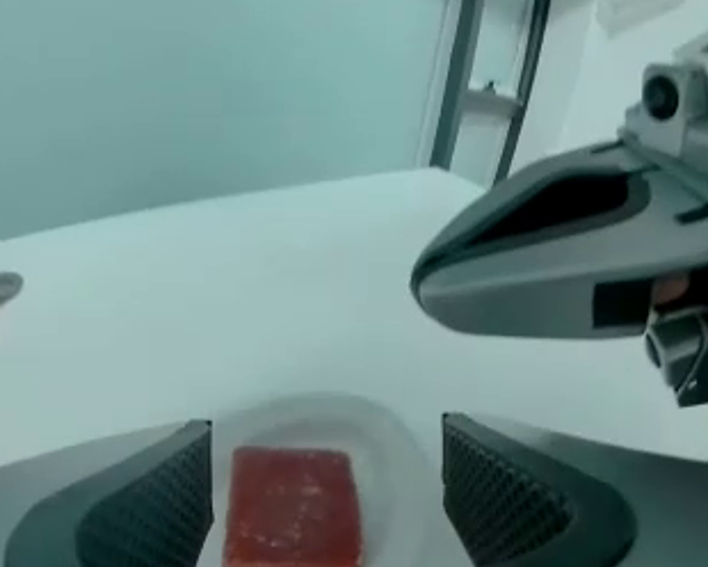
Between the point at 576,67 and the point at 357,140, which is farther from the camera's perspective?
the point at 576,67

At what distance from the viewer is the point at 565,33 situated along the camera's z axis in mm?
1438

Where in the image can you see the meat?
[293,508]

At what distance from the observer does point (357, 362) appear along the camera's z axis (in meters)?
0.269

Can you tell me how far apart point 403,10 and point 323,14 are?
34.0 cm

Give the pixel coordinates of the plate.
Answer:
(387, 446)

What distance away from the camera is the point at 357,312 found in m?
0.316

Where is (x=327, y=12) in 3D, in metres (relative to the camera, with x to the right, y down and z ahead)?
(-0.060, -0.708, 0.749)

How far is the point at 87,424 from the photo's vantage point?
0.177m

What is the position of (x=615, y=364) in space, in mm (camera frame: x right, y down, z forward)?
(276, 88, 317)

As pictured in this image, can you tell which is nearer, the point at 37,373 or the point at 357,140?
the point at 37,373

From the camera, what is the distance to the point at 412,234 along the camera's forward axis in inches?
18.22

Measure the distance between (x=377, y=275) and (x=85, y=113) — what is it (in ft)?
2.097

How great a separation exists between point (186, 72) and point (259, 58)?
18.6 cm

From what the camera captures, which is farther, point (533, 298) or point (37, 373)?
point (37, 373)

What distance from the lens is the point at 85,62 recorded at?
1.498ft

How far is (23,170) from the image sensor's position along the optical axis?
469 mm

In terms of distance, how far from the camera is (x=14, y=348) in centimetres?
19.6

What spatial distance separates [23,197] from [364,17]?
3.193 ft
